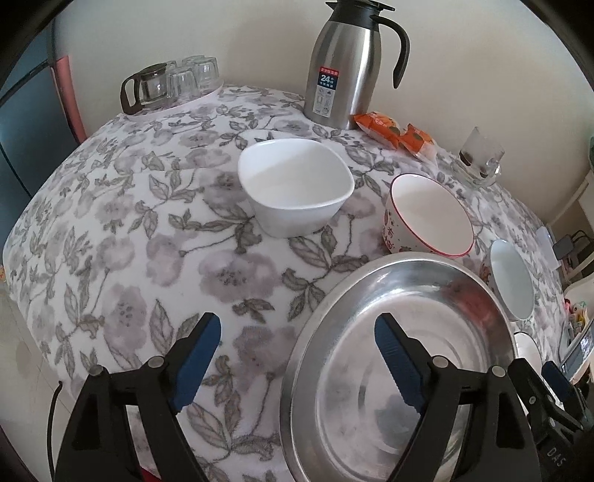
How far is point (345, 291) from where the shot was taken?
15.3 cm

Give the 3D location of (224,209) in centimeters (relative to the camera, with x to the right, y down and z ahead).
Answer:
(-8.3, -5.3, 25.3)

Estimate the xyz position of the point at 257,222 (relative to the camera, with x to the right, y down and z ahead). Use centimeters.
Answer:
(-4.2, -3.6, 24.8)

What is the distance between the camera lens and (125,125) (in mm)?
361

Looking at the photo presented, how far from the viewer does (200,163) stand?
0.948 ft

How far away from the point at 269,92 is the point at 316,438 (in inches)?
24.85

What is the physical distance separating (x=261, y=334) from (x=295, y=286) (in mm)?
56

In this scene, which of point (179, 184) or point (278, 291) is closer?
point (278, 291)

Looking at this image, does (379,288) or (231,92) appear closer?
(379,288)

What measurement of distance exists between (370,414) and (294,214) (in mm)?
179

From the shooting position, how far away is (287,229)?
0.728 ft

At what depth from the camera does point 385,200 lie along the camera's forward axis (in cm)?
29.0

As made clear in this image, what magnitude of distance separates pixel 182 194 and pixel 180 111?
291mm

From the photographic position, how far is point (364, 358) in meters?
0.160

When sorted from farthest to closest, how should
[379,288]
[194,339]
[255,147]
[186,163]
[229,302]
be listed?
1. [186,163]
2. [255,147]
3. [229,302]
4. [379,288]
5. [194,339]

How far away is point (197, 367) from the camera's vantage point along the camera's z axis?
77 millimetres

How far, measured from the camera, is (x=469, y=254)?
0.859 feet

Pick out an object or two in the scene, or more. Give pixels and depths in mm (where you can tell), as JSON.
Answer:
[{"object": "glass pot", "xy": [153, 85]}, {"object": "red-rimmed strawberry bowl", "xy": [430, 218], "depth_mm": 264}, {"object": "wide steel basin", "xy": [426, 303], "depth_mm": 189}, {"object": "steel thermos jug", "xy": [345, 62], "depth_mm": 271}, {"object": "pale blue bowl", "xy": [513, 281]}, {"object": "squarish white bowl", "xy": [293, 185], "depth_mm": 280}]
